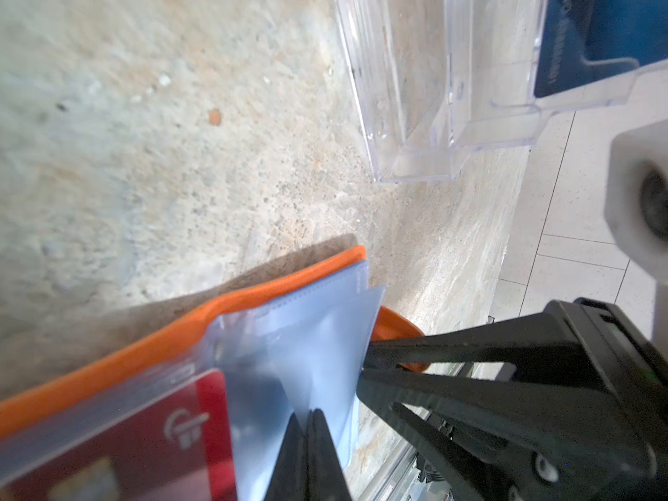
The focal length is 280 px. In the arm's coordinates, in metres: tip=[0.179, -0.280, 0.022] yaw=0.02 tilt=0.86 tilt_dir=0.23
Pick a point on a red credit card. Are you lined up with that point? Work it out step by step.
Red credit card: at (162, 455)
Going straight down, the gripper lands at: (284, 413)
Error right in the picture ≈ -0.041 m
Error up in the picture ≈ 0.020 m (measured in the arm's xy plane; from this camera angle, the point appears below the landing spot)
Picture right, in the arm's axes = (cos(yaw), sin(yaw)) = (cos(0.02), sin(0.02)) = (1.000, 0.020)
Picture up, in the arm's axes = (-sin(yaw), cos(yaw)) = (-0.020, 1.000)
Move = error right × picture right + error up × picture up = -0.041 × (1.000, 0.020) + 0.020 × (-0.020, 1.000) = (-0.041, 0.019) m
New position = tip + move = (0.179, -0.280) + (-0.041, 0.019) = (0.138, -0.261) m
Distance to move = √((-0.041)² + 0.019²) = 0.045 m
Lined up (within 0.02 m)? 0.045 ≥ 0.02, so no
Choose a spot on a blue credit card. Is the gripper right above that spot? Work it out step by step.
Blue credit card: at (611, 31)
Going straight down, the gripper lands at: (284, 413)
Error right in the picture ≈ 0.100 m
Error up in the picture ≈ 0.118 m
Picture right, in the arm's axes = (cos(yaw), sin(yaw)) = (cos(0.02), sin(0.02)) = (1.000, 0.020)
Picture up, in the arm's axes = (-sin(yaw), cos(yaw)) = (-0.020, 1.000)
Move = error right × picture right + error up × picture up = 0.100 × (1.000, 0.020) + 0.118 × (-0.020, 1.000) = (0.098, 0.120) m
New position = tip + move = (0.179, -0.280) + (0.098, 0.120) = (0.277, -0.160) m
Distance to move = √(0.098² + 0.120²) = 0.155 m
Lined up (within 0.02 m)? 0.155 ≥ 0.02, so no
